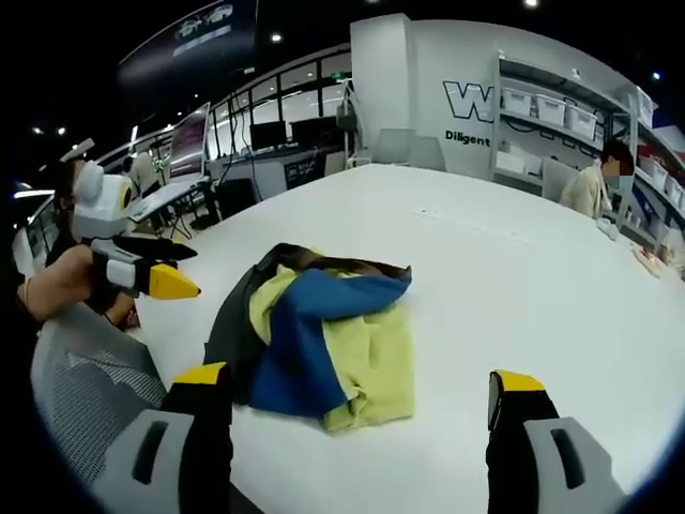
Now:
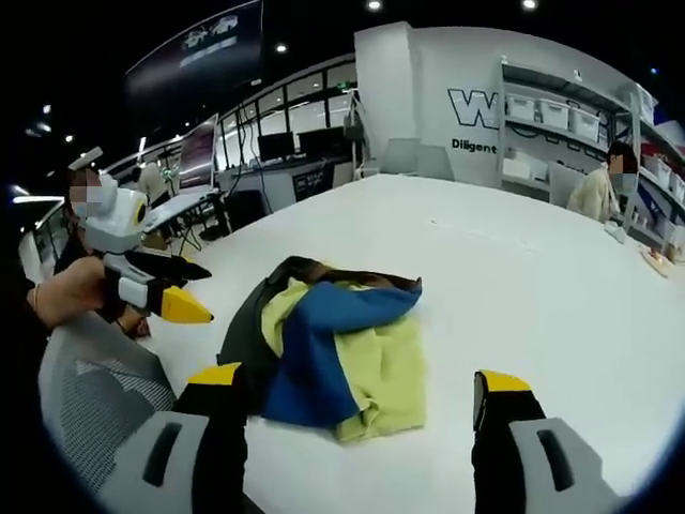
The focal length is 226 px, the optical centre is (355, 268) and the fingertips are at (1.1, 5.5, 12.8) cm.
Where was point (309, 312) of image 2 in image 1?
[297, 299]
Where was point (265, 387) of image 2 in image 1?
[252, 376]
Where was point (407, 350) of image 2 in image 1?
[395, 338]
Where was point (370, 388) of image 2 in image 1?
[358, 376]
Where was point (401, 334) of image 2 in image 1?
[390, 322]
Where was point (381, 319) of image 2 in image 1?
[370, 307]
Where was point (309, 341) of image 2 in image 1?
[297, 328]
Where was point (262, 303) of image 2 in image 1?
[250, 291]
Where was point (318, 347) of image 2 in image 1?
[306, 334]
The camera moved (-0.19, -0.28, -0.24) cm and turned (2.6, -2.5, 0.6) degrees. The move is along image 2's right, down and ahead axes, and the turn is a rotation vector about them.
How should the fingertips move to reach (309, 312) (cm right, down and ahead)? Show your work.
Match in image 1: (297, 299)
Lens distortion: small
With the camera's turn undone = (297, 299) rotated by (-2.6, 2.5, -0.6) degrees = (307, 310)
Shift in x = 307 − 309 = -2 px, too small to triangulate
Depth ≈ 19.0 cm
Right of the camera = (x − centre x) × depth ÷ focal length = (309 − 355) × 19.0 ÷ 226 = -3.9 cm
Down from the camera = (y − centre y) × depth ÷ focal length = (312 − 268) × 19.0 ÷ 226 = 3.7 cm
From the fingertips = (right, down, depth) − fingertips = (-3.9, 3.7, 19.0) − (1.1, 5.5, 12.8) = (-5.0, -1.8, 6.2) cm
Between the fingers? no
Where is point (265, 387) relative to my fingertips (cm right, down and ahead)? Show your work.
Match in image 1: (252, 376)
Lens distortion: too large to triangulate
Depth ≈ 18.9 cm
Right of the camera ≈ -8.8 cm
Down from the camera ≈ 11.8 cm
From the fingertips = (right, down, depth) − fingertips = (-8.8, 11.8, 18.9) − (1.1, 5.5, 12.8) = (-9.9, 6.3, 6.1) cm
Between the fingers? no
